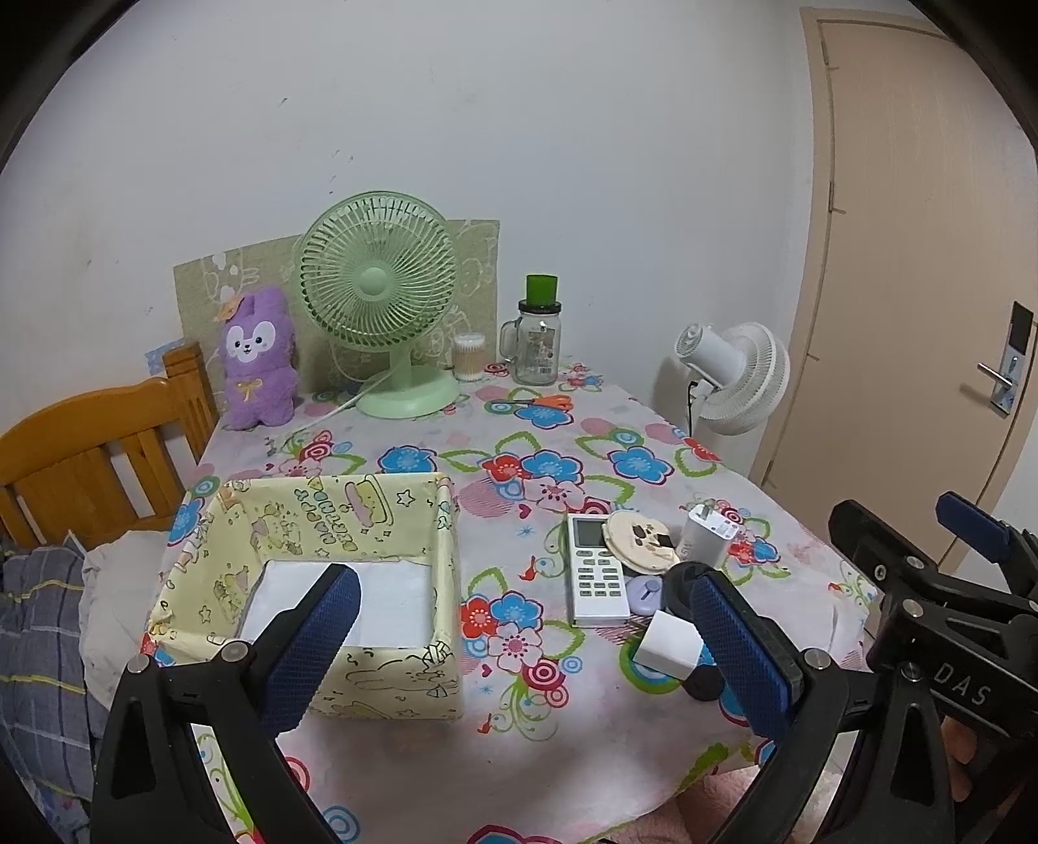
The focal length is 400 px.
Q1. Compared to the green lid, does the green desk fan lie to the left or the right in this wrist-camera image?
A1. Left.

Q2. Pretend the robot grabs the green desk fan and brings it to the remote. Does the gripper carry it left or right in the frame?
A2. Right.

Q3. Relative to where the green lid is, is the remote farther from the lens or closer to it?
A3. Closer.

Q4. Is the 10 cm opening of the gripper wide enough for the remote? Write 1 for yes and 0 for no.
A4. 1

